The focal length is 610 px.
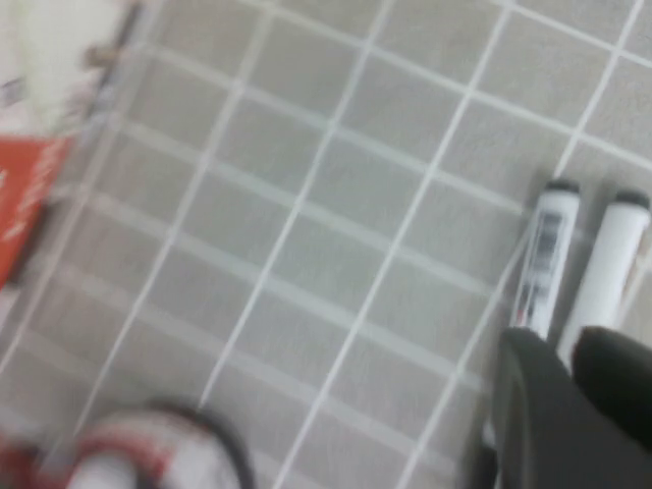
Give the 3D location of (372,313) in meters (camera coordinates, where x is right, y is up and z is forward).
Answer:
(0.025, -0.028, 0.279)

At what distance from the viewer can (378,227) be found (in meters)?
0.279

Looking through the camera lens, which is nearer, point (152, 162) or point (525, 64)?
point (525, 64)

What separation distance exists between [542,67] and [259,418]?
0.201m

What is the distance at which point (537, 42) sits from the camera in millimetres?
269

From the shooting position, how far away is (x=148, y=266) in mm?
296

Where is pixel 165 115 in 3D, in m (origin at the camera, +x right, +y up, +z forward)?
(-0.073, 0.065, 0.296)

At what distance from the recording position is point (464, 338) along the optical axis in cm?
27.3

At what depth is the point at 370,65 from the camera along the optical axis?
0.921ft

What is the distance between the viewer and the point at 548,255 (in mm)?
268

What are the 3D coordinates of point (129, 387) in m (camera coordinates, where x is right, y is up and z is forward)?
(-0.090, -0.065, 0.295)

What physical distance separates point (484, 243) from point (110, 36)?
196 millimetres

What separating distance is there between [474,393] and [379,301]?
57mm

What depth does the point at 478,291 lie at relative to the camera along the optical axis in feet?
0.893

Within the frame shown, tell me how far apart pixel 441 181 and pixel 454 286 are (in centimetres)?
4.7

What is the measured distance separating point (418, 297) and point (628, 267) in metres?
0.085

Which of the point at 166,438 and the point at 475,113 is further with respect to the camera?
the point at 475,113

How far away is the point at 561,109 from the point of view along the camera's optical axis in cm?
26.8

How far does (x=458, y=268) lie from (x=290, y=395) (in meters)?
0.096

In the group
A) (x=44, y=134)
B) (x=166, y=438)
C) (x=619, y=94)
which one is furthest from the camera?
(x=44, y=134)

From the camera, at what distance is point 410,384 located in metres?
0.275

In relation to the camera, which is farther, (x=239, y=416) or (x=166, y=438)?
(x=239, y=416)

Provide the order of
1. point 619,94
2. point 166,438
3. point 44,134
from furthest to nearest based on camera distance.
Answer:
point 44,134 → point 619,94 → point 166,438
